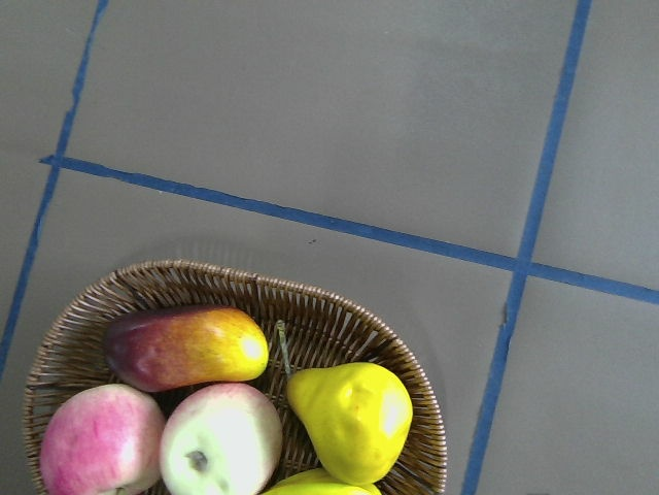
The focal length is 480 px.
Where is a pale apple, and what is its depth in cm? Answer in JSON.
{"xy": [220, 443], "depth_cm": 29.6}
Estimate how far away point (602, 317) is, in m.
0.34
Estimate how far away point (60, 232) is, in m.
0.41
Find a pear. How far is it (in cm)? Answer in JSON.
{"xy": [353, 406], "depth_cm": 28.6}
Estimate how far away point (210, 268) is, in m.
0.34
